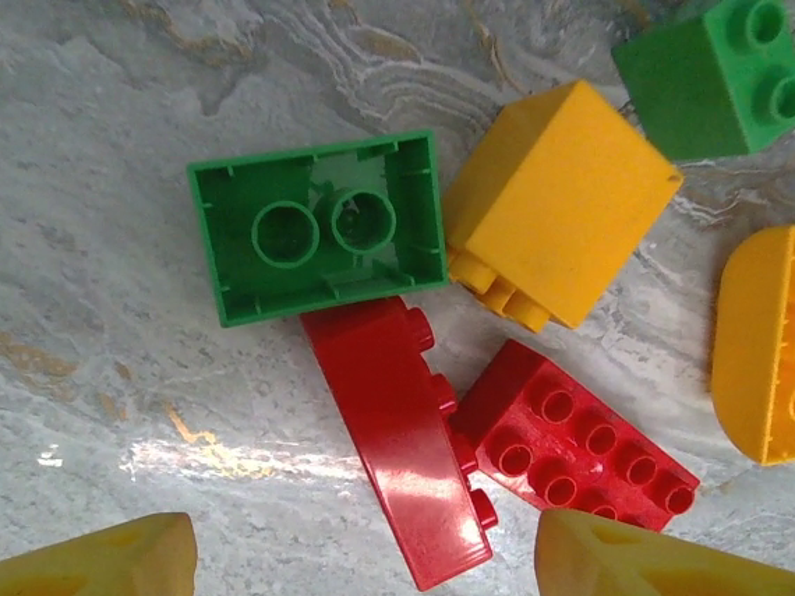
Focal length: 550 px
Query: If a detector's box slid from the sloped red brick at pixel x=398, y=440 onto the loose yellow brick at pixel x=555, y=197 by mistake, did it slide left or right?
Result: right
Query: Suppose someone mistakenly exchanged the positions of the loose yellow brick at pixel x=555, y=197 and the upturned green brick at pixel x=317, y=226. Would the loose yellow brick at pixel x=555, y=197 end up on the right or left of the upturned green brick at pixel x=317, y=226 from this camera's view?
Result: left
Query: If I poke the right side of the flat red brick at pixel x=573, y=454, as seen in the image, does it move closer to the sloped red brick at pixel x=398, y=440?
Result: yes
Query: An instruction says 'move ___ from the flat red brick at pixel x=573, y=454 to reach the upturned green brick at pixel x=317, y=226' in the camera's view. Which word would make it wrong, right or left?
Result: right
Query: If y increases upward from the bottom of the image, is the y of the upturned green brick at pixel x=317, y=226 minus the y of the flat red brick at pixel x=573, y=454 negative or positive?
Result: positive
